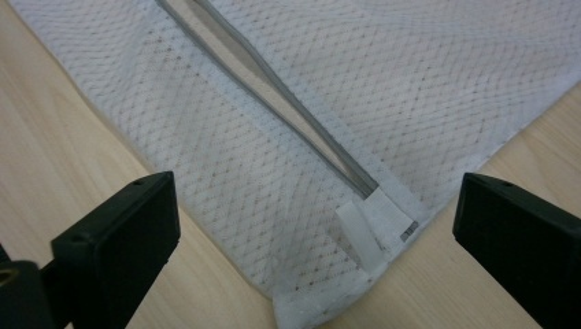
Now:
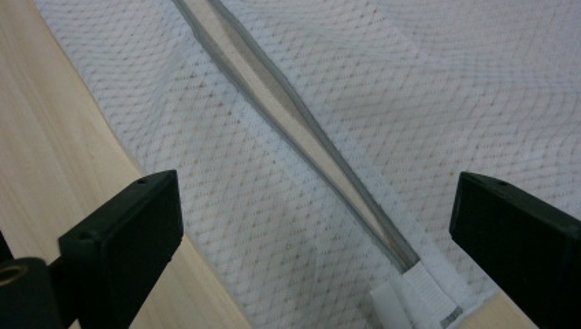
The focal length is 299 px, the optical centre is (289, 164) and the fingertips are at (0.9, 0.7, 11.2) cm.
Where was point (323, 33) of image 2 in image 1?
out of view
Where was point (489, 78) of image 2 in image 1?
[423, 30]
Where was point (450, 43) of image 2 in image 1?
[389, 5]
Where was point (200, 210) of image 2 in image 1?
[176, 158]
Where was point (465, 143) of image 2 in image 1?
[409, 86]
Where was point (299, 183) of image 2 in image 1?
[266, 131]
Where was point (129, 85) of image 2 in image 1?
[99, 55]
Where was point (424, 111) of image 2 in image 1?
[371, 60]
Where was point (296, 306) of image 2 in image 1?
[271, 238]
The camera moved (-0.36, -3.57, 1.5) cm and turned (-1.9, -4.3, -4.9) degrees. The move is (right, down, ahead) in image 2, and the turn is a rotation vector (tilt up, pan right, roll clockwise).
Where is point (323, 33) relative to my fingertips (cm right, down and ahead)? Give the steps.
Same point in image 1: out of view, so can't triangulate
Depth by eye ≈ 17.7 cm
Right of the camera = (x - centre x) × depth / focal length = (323 - 289) × 17.7 / 299 = 2.0 cm
Down from the camera = (y - centre y) × depth / focal length = (33 - 164) × 17.7 / 299 = -7.8 cm
From the fingertips = (right, down, depth) - fingertips = (2.0, -7.8, 17.7) - (0.9, 0.7, 11.2) = (1.1, -8.5, 6.5) cm
Between the fingers? no
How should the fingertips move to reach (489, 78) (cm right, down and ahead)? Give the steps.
Same point in image 1: (423, 30)
Lens distortion: small
Without the rotation = (423, 30) rotated by (1.9, 4.3, 4.9) degrees = (465, 26)
Disparity in y = 26 - 78 = -52 px
Pixels from centre = 26 - 164 = -138 px
Depth = (focal length × move down - pixels from centre × move ahead) / disparity = (299 × (-3.57) - (-138) × 1.5) / (-52) = (-1067.43 - (-207)) / (-52) = -860.43 / (-52) = 16.5 cm
Right of the camera = (x - centre x) × depth / focal length = (489 - 289) × 16.5 / 299 = 11.0 cm
Down from the camera = (y - centre y) × depth / focal length = (78 - 164) × 16.5 / 299 = -4.7 cm
From the fingertips = (right, down, depth) - fingertips = (11.0, -4.7, 16.5) - (0.9, 0.7, 11.2) = (10.1, -5.4, 5.3) cm
Between the fingers? no
